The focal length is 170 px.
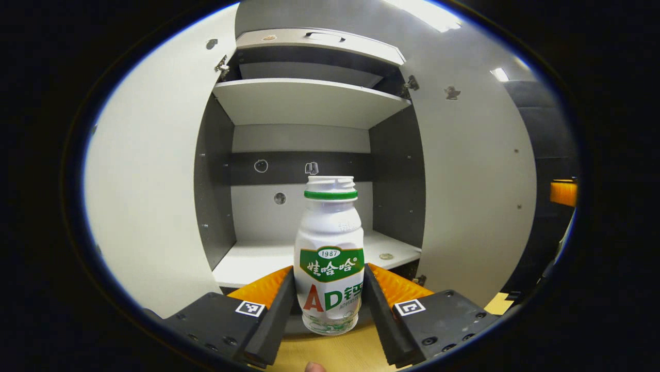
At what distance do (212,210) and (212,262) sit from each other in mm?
137

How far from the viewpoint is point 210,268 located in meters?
0.21

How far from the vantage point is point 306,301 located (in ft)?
0.36

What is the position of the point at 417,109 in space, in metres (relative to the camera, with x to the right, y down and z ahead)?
(0.232, -0.233, 0.344)

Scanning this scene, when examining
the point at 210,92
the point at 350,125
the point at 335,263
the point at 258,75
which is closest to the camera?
the point at 335,263

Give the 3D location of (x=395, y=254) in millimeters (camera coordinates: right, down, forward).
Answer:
(170, 194, 369)

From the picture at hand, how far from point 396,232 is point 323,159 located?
0.38 metres

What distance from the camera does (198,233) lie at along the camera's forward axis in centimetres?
20.2

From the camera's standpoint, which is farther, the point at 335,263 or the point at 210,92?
the point at 210,92

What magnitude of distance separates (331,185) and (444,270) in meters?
0.38

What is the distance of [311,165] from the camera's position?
560 millimetres

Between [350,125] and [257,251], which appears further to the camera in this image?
[350,125]

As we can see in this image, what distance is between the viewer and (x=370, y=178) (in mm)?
623

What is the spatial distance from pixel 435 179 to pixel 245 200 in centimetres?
55.4

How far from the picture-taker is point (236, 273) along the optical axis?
0.27 meters

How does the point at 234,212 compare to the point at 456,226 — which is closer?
the point at 456,226

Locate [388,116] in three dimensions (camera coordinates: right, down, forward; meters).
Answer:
(0.197, -0.272, 0.483)

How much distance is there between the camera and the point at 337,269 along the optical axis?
0.336ft

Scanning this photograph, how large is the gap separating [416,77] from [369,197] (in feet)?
1.65

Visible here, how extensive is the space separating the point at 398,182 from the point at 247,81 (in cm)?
51.6

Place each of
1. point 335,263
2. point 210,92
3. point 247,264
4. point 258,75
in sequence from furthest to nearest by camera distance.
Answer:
point 258,75
point 247,264
point 210,92
point 335,263

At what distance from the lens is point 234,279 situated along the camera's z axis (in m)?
0.24

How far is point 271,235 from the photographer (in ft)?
1.72
